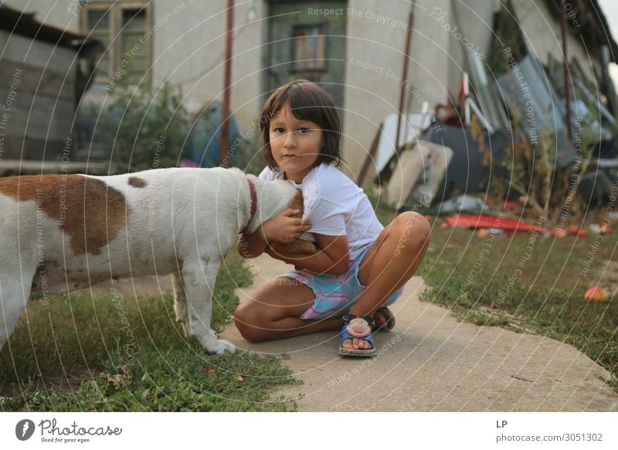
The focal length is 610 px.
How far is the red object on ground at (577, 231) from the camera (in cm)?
631.2
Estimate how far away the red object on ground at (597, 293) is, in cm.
368.4
